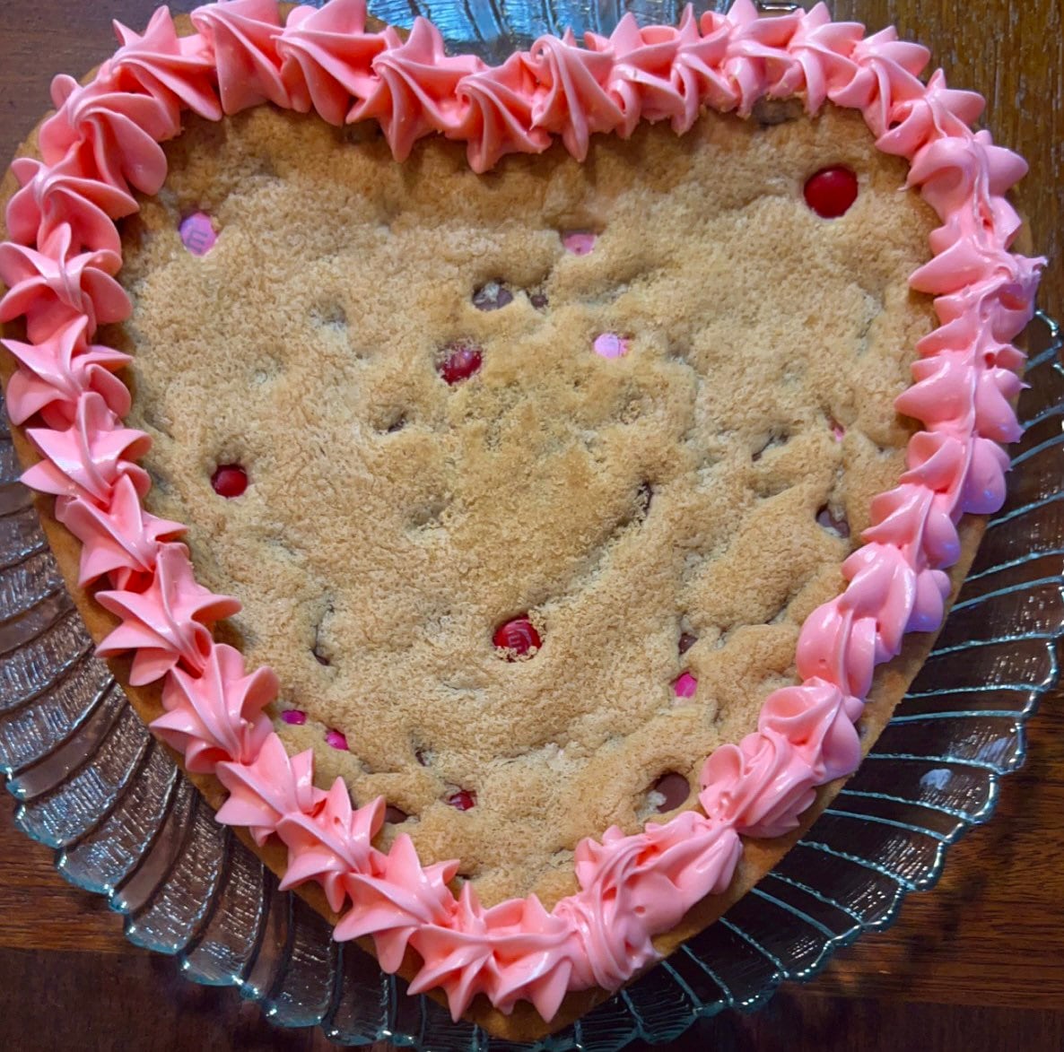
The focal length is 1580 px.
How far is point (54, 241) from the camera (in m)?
0.395
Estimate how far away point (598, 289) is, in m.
0.423
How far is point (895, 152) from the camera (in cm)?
41.4
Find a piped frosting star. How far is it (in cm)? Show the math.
Position in the image: (165, 619)
Edge pixels: (130, 682), (195, 579)
Apparent span = √((195 - 130)² + (682 - 579)²) = 122 px
Physical span ≈ 3.0 cm
Distance from the camera = focal length × physical span / apparent span = 1580 × 3.0 / 122 = 38.9 cm
